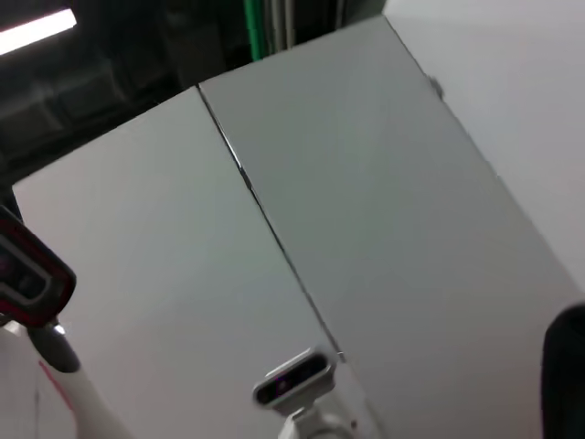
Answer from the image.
More than 110 cm between the camera and the point at (237, 423)?
=> no
Give me the range from the camera to the point at (321, 229).
=> around 90.5 cm
Which is closest to the camera between the point at (60, 103) and the point at (361, 344)?
=> the point at (361, 344)
What is the depth value of the point at (38, 14)?
=> around 302.3 cm
In this picture, how far from the camera is the point at (547, 298)?
=> around 88.0 cm
Estimate how far from the lens the point at (176, 203) is.
=> around 93.3 cm
How far from the point at (321, 229) is the point at (361, 344)?
=> around 19.4 cm
